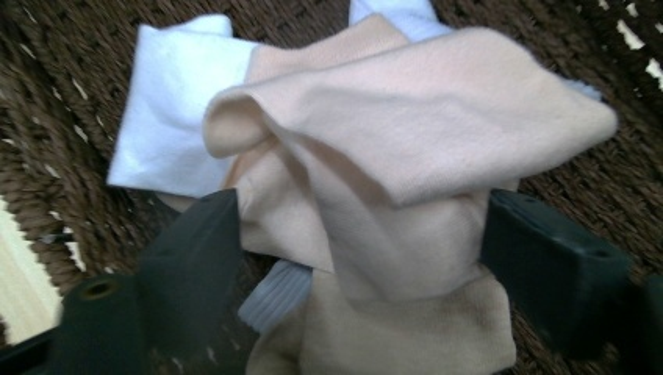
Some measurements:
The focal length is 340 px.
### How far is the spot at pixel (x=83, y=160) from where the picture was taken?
14.2 cm.

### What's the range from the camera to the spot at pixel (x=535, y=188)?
16.4 cm.

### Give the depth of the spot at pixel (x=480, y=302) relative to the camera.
13.3 cm.

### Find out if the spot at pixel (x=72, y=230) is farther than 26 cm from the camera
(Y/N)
N.

